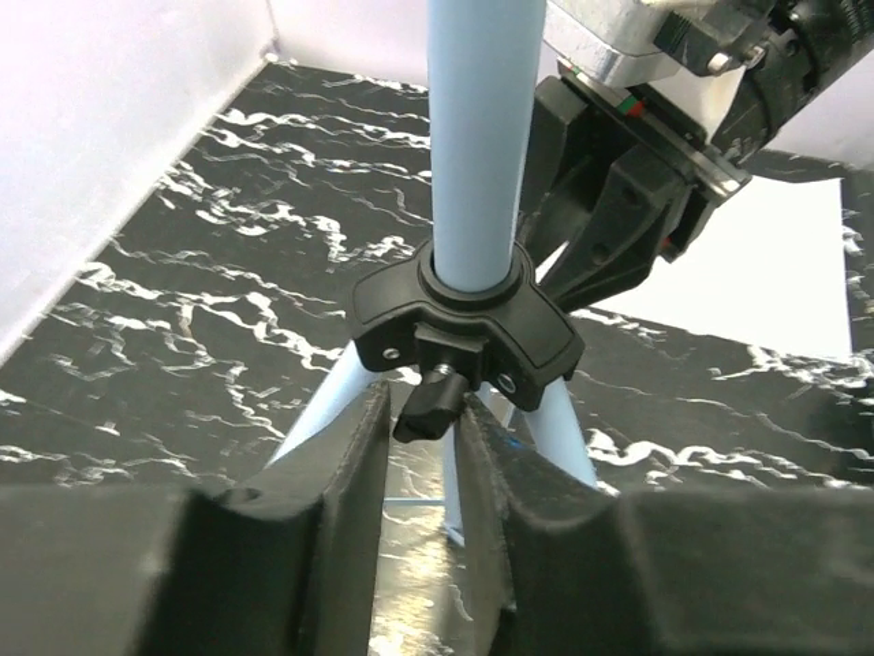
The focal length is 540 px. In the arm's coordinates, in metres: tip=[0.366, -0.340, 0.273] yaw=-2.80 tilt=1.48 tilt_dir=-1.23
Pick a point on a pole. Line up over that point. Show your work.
Pole: pixel (477, 138)
Going straight down, the gripper lands at: (420, 397)
Error right in the picture ~ 0.014 m
Error up in the picture ~ 0.014 m
Picture right, in the arm's axes = (cos(yaw), sin(yaw)) = (cos(-2.80), sin(-2.80)) = (-0.942, -0.335)
Picture up, in the arm's axes = (-sin(yaw), cos(yaw)) = (0.335, -0.942)
Move = error right * picture right + error up * picture up = 0.014 * (-0.942, -0.335) + 0.014 * (0.335, -0.942) = (-0.008, -0.018) m
Target = tip + move = (0.366, -0.340) + (-0.008, -0.018) = (0.358, -0.358) m
Distance to move = sqrt((-0.008)**2 + (-0.018)**2) = 0.01970 m
Lined up to begin with (within 0.02 m)? 0.01970 < 0.02, so yes
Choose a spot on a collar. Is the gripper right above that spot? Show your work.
Collar: pixel (463, 320)
Going straight down, the gripper lands at: (420, 397)
Error right in the picture ~ 0.011 m
Error up in the picture ~ 0.005 m
Picture right, in the arm's axes = (cos(yaw), sin(yaw)) = (cos(-2.80), sin(-2.80)) = (-0.942, -0.335)
Picture up, in the arm's axes = (-sin(yaw), cos(yaw)) = (0.335, -0.942)
Move = error right * picture right + error up * picture up = 0.011 * (-0.942, -0.335) + 0.005 * (0.335, -0.942) = (-0.009, -0.008) m
Target = tip + move = (0.366, -0.340) + (-0.009, -0.008) = (0.357, -0.348) m
Distance to move = sqrt((-0.009)**2 + (-0.008)**2) = 0.012 m
Lined up (within 0.02 m)? 0.012 < 0.02, so yes
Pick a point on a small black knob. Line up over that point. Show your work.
Small black knob: pixel (433, 398)
Going straight down, the gripper lands at: (420, 397)
Error right in the picture ~ 0.004 m
Error up in the picture ~ -0.010 m
Picture right, in the arm's axes = (cos(yaw), sin(yaw)) = (cos(-2.80), sin(-2.80)) = (-0.942, -0.335)
Picture up, in the arm's axes = (-sin(yaw), cos(yaw)) = (0.335, -0.942)
Move = error right * picture right + error up * picture up = 0.004 * (-0.942, -0.335) + (-0.010) * (0.335, -0.942) = (-0.007, 0.008) m
Target = tip + move = (0.366, -0.340) + (-0.007, 0.008) = (0.359, -0.332) m
Distance to move = sqrt((-0.007)**2 + 0.008**2) = 0.011 m
Lined up to begin with (within 0.02 m)? 0.011 < 0.02, so yes
